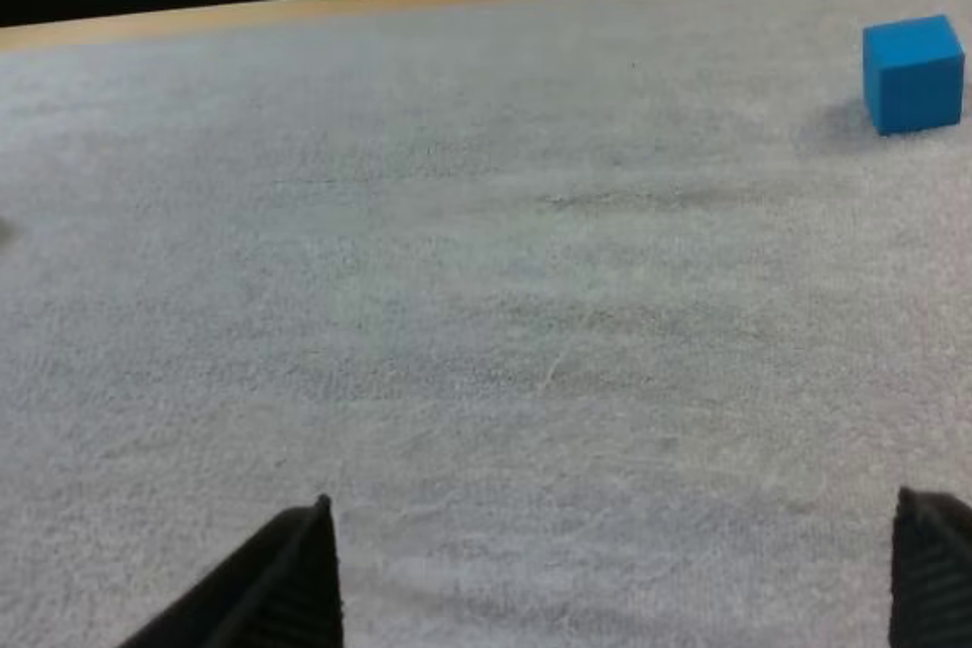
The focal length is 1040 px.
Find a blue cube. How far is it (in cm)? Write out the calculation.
Location: (914, 72)
Edges: (905, 21), (922, 129)
Size in the image = sqrt((922 - 905)^2 + (129 - 21)^2) = 109 px
Physical size: about 5.3 cm
Distance = focal length * physical size / size in the image = 1040 * 5.3 / 109 = 50.6 cm
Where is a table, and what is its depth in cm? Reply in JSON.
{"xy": [423, 9], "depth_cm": 72.5}
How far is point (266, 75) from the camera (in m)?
0.701
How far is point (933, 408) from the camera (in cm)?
39.0
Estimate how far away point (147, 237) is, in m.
0.585
